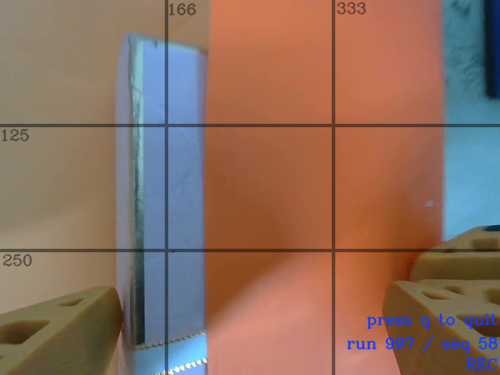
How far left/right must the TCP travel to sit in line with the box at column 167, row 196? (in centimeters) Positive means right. -2.4
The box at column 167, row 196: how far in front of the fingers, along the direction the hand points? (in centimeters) 0.9
